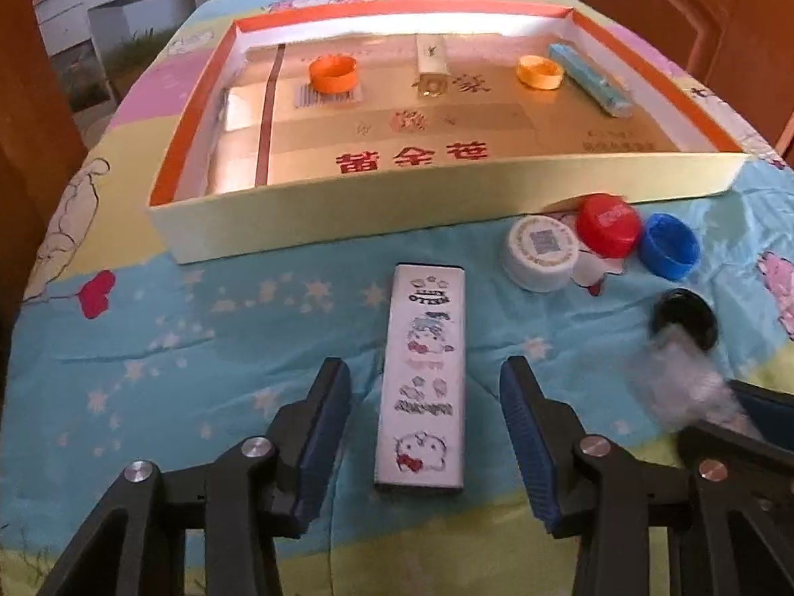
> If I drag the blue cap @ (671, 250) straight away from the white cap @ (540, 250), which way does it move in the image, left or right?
Right.
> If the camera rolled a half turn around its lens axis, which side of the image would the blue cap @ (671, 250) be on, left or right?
Left.
